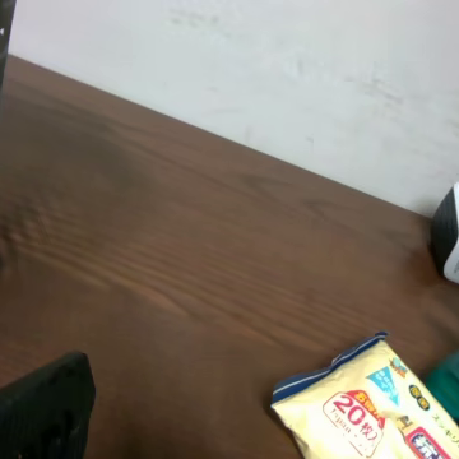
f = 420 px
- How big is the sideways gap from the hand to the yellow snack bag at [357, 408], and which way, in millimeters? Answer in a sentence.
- The TCP must translate sideways to align with the yellow snack bag at [357, 408], by 46 mm to the right.
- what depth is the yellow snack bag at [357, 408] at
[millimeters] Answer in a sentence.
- The depth of the yellow snack bag at [357, 408] is 257 mm.
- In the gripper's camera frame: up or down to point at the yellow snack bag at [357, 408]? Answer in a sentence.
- In this camera frame, the fingers aim at the yellow snack bag at [357, 408] once they move down.
